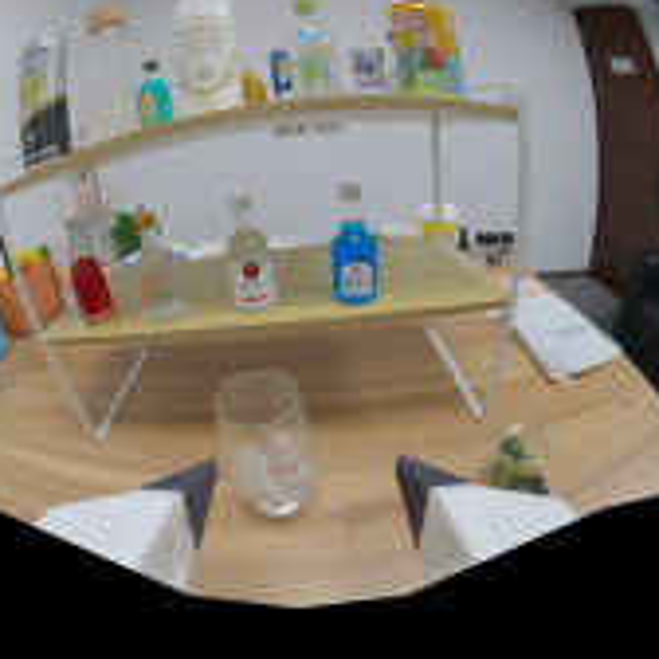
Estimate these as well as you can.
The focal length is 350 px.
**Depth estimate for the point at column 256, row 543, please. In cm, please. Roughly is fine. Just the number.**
26

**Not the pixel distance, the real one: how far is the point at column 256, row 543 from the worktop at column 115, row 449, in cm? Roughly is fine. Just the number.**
22

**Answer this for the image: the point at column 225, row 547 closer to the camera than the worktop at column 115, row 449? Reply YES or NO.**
YES

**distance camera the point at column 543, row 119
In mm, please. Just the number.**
1746

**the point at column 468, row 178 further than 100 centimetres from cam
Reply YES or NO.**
YES

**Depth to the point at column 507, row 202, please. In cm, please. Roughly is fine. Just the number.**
206

